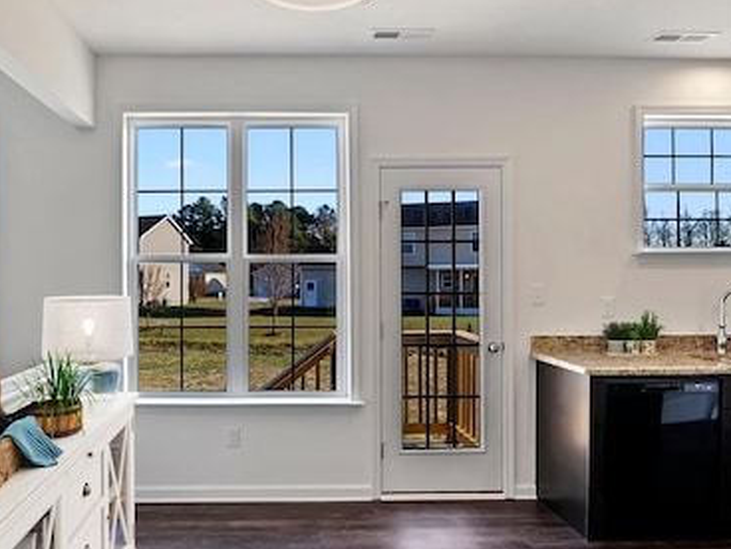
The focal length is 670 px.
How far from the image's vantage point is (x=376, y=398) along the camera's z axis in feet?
13.3

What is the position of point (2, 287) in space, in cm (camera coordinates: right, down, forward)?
(-216, 8, 371)

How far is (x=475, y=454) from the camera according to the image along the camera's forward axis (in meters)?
4.17

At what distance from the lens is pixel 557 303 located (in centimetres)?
425

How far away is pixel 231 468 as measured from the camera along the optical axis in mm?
3909

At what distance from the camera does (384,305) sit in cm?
406

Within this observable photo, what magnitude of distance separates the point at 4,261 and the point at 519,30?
3.19 meters

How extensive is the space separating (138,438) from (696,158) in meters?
3.86

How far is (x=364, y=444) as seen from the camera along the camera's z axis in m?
4.04

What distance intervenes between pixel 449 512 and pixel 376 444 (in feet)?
1.79

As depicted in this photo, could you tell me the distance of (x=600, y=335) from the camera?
427 cm

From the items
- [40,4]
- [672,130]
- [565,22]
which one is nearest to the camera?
[40,4]

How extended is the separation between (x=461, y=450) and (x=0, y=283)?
2.94 metres

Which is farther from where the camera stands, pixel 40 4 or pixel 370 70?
pixel 370 70

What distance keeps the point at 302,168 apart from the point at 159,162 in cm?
88

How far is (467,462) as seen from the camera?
4165mm

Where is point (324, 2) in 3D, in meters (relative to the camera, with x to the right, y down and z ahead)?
(-0.12, -0.76, 1.87)

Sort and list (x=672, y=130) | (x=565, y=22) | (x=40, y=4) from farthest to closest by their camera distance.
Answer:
1. (x=672, y=130)
2. (x=565, y=22)
3. (x=40, y=4)

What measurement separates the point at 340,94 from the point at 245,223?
0.96 meters

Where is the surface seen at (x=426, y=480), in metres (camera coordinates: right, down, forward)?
(0.35, 1.24, 4.12)

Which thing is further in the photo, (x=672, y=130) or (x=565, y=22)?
(x=672, y=130)

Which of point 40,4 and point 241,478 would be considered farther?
point 241,478

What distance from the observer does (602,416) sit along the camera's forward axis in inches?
142
